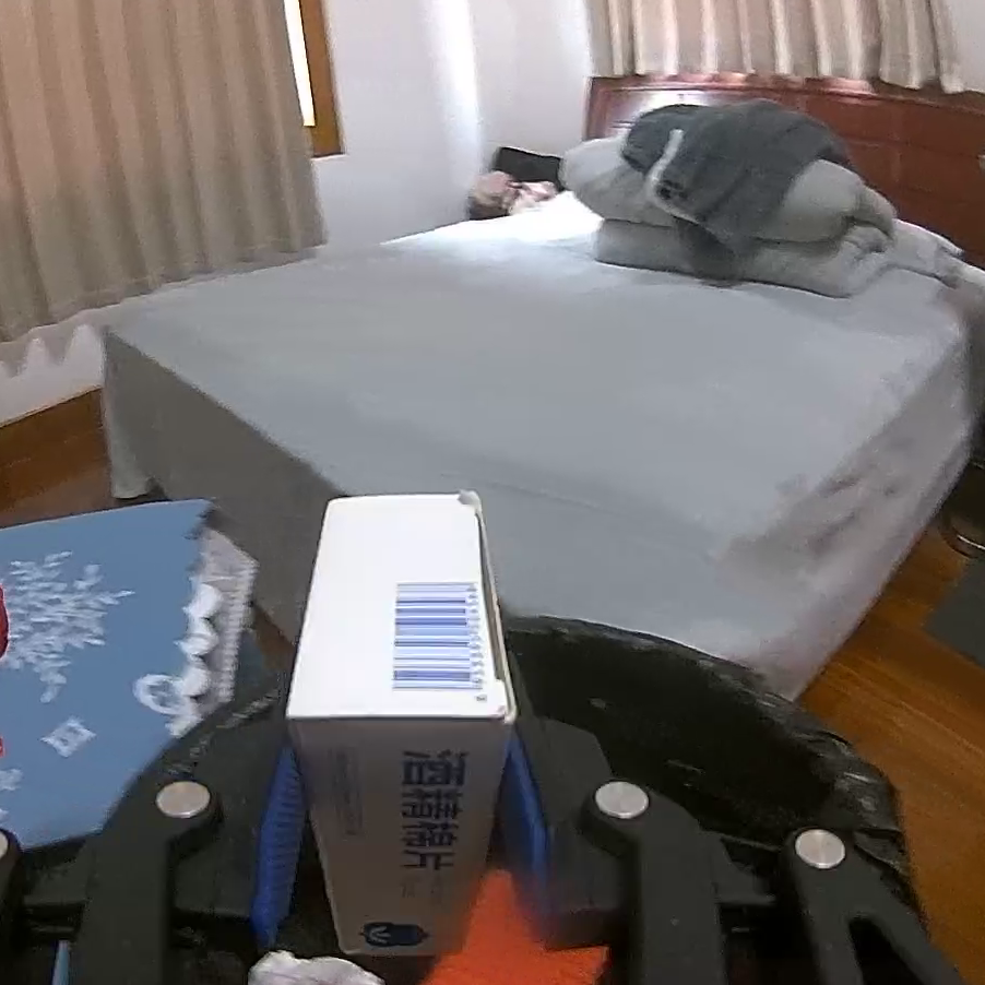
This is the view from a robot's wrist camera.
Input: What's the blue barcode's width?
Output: around 13 millimetres
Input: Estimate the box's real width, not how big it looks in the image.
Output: around 33 millimetres
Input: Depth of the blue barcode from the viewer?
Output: around 102 millimetres
